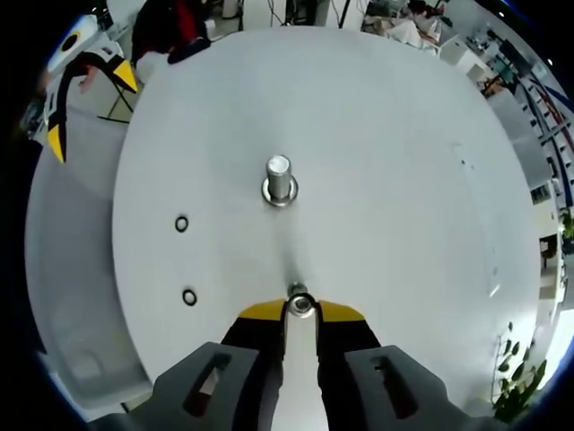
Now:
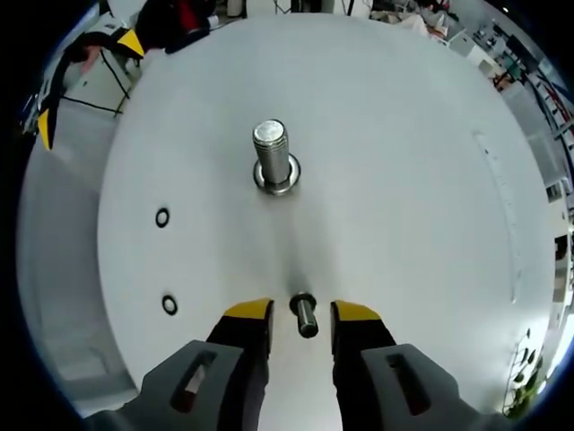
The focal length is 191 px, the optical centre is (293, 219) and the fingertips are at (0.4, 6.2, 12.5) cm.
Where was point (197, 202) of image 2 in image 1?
[212, 211]
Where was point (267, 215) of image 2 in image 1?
[273, 223]
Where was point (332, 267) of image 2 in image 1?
[323, 267]
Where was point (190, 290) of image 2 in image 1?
[208, 285]
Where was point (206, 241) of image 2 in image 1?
[222, 243]
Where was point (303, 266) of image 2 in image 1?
[301, 265]
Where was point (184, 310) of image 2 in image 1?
[202, 300]
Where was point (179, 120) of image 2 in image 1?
[188, 134]
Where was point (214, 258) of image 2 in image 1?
[229, 257]
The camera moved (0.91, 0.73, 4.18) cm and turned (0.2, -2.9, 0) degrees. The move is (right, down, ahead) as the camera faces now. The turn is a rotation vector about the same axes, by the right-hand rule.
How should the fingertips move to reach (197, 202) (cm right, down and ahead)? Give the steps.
In image 1: (212, 211)
Lens distortion: too large to triangulate
Estimated depth ≈ 15.1 cm
Right of the camera ≈ -8.4 cm
Down from the camera ≈ -1.5 cm
From the fingertips = (right, down, depth) − fingertips = (-8.4, -1.5, 15.1) − (0.4, 6.2, 12.5) = (-8.8, -7.7, 2.6) cm
Between the fingers? no
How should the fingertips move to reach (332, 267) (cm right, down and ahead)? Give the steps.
In image 1: (323, 267)
Lens distortion: small
Corrected for the turn = (323, 267) rotated by (-0.2, 2.9, 0) degrees = (333, 268)
Parallax in x = 333 − 332 = 1 px, too small to triangulate
Estimated depth ≈ 14.0 cm
Right of the camera = (x − centre x) × depth ÷ focal length = (332 − 293) × 14.0 ÷ 191 = 2.9 cm
Down from the camera = (y − centre y) × depth ÷ focal length = (267 − 219) × 14.0 ÷ 191 = 3.5 cm
From the fingertips = (right, down, depth) − fingertips = (2.9, 3.5, 14.0) − (0.4, 6.2, 12.5) = (2.5, -2.7, 1.5) cm
Between the fingers? no
